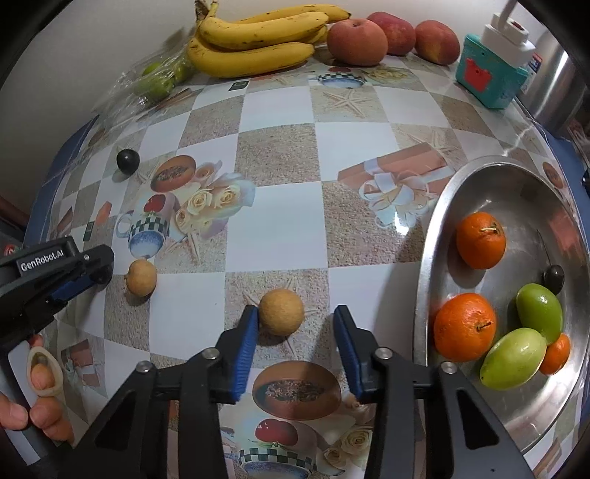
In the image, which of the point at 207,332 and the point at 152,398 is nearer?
the point at 152,398

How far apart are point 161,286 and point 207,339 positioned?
5.6 cm

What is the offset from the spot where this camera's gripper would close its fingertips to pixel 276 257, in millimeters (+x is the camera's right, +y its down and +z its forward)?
(-12, -34, 13)

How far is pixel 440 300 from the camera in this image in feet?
0.382

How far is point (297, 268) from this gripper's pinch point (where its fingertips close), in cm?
2.9

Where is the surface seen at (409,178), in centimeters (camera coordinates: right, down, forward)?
(8.5, -5.5, 14.4)

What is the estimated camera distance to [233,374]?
0.070 metres

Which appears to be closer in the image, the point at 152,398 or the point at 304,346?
the point at 152,398

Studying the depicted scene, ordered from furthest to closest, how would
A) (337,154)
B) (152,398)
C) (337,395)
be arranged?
(337,154)
(337,395)
(152,398)

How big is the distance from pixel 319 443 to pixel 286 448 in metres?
0.021

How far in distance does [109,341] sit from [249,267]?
0.503 ft

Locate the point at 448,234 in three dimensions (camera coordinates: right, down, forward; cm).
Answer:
(9.5, -1.2, 11.5)

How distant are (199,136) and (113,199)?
0.392 feet

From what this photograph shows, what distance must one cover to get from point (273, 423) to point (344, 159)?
0.188 metres

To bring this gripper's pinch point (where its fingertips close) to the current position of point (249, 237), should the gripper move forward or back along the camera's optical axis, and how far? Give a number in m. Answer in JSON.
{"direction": "forward", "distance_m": 0.019}

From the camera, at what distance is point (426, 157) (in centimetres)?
14.7

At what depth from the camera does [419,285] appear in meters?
0.095

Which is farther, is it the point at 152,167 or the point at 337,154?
the point at 152,167

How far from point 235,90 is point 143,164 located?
130 mm

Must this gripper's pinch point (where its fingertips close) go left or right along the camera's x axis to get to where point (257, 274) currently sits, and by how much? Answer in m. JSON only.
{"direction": "left", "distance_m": 0.024}

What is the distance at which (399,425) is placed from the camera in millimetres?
41

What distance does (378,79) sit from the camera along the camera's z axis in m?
0.180

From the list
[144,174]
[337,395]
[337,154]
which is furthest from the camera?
[144,174]

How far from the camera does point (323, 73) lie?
7.53 inches

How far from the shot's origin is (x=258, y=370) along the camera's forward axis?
123mm

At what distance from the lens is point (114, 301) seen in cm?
15.1

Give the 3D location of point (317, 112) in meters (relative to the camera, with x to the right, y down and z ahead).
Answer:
(0.021, -0.125, 0.172)
